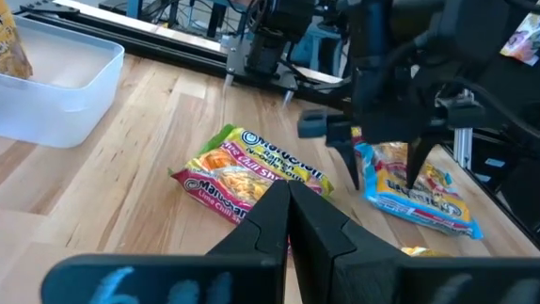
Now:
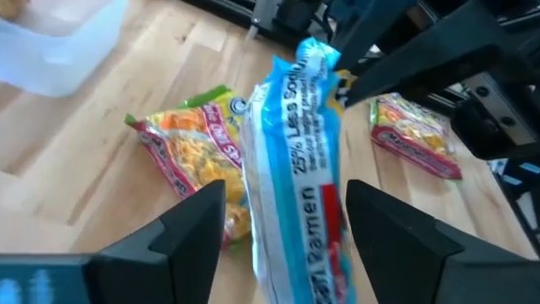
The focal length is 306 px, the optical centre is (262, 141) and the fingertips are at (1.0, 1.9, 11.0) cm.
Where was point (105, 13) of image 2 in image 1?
[109, 69]
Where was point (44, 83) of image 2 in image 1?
[56, 135]
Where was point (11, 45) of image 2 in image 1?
[30, 101]
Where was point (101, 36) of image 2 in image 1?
[106, 88]
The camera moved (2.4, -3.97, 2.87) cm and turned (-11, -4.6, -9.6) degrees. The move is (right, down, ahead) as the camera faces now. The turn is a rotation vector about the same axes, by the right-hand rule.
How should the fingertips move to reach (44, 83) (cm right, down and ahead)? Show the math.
Match in image 1: (56, 135)
Lens distortion: small
Corrected for the turn = (56, 135) rotated by (11, 4.6, 9.6) degrees = (93, 45)
Parallax in x = 93 − 44 = 49 px
Pixels from centre = 93 − 262 = -169 px
Depth = (focal length × move right − pixels from centre × move ahead) / parallax = (306 × 2.4 − (-169) × 2.87) / 49 = (734.4 − (-485.03)) / 49 = 1219.43 / 49 = 24.9 cm
Right of the camera ≈ -18.0 cm
Down from the camera ≈ -4.8 cm
From the fingertips = (right, down, depth) − fingertips = (-18.0, -4.8, 24.9) − (1.0, 1.9, 11.0) = (-19.0, -6.7, 13.9) cm
If I closed now, would that point be between the fingertips? no
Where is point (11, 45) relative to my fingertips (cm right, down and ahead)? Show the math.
Match in image 1: (30, 101)
Lens distortion: small
Corrected for the turn = (30, 101) rotated by (11, 4.6, 9.6) degrees = (70, 6)
Parallax in x = 70 − 11 = 59 px
Pixels from centre = 70 − 262 = -192 px
Depth = (focal length × move right − pixels from centre × move ahead) / parallax = (306 × 2.4 − (-192) × 2.87) / 59 = (734.4 − (-551.04)) / 59 = 1285.44 / 59 = 21.8 cm
Right of the camera ≈ -18.2 cm
Down from the camera ≈ -6.9 cm
From the fingertips = (right, down, depth) − fingertips = (-18.2, -6.9, 21.8) − (1.0, 1.9, 11.0) = (-19.2, -8.8, 10.8) cm
If I closed now, would that point be between the fingertips? no
